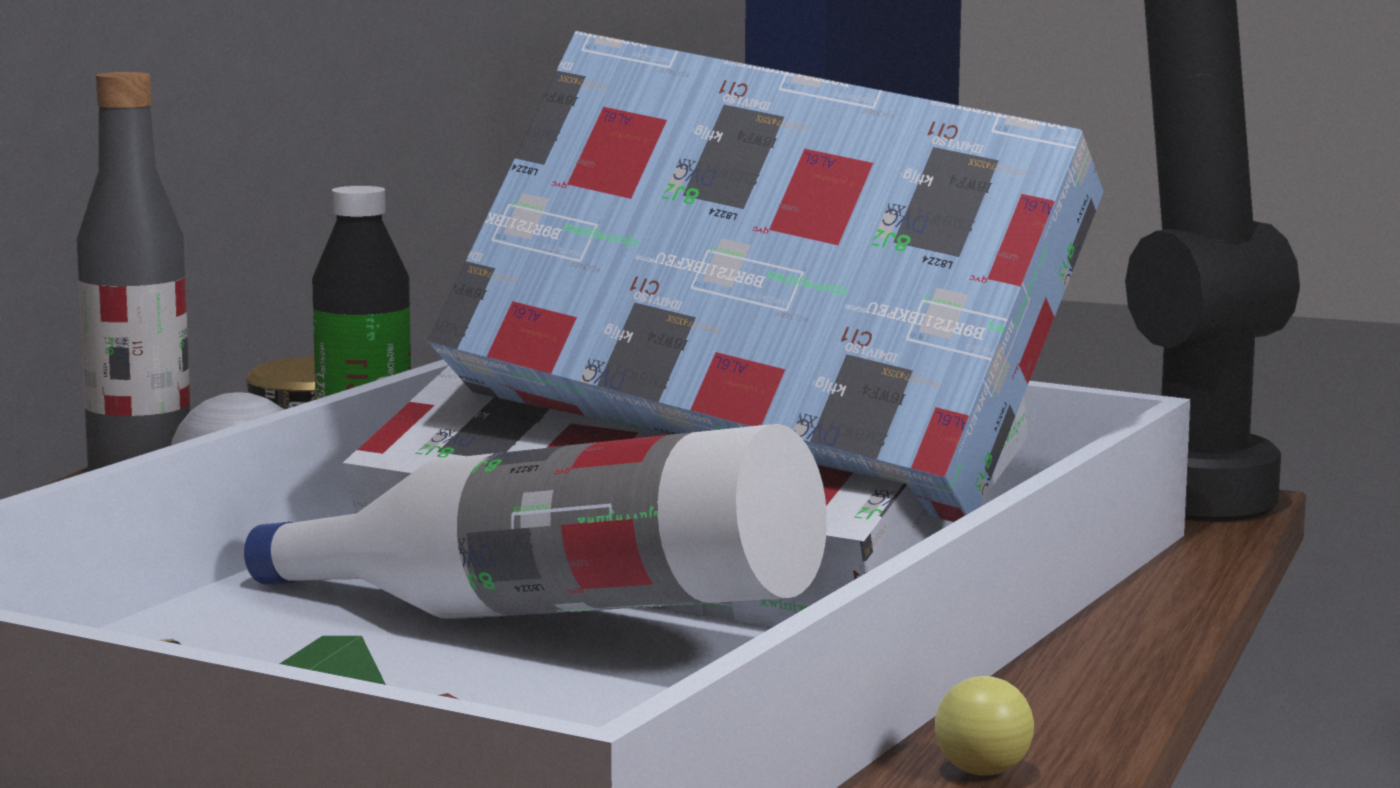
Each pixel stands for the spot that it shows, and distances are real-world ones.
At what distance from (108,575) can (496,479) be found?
19.7 cm

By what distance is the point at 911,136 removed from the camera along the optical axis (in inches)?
50.71

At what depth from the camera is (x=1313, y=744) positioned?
123.56 inches

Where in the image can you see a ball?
[984, 725]

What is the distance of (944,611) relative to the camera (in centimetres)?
113.3

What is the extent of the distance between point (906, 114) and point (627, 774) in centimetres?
49.2

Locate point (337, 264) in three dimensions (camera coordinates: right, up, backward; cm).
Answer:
(-20.5, 7.3, -149.3)

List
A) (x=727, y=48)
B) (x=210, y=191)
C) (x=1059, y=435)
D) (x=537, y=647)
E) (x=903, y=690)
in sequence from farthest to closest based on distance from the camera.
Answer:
(x=727, y=48) → (x=210, y=191) → (x=1059, y=435) → (x=537, y=647) → (x=903, y=690)

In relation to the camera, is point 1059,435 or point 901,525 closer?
point 901,525

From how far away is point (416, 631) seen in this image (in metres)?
1.240

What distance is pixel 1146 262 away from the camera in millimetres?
1447

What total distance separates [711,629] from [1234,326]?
37.4 cm

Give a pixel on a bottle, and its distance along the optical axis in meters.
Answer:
[130,287], 1.490 meters

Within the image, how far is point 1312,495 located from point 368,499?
3.151 metres

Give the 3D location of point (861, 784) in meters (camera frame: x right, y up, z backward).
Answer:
(0.065, -0.156, -1.058)

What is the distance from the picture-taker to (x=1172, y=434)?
1.381m

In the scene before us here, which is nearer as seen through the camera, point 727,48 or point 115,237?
point 115,237

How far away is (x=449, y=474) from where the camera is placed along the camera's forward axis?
48.02 inches

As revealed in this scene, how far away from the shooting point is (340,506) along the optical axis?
55.21 inches
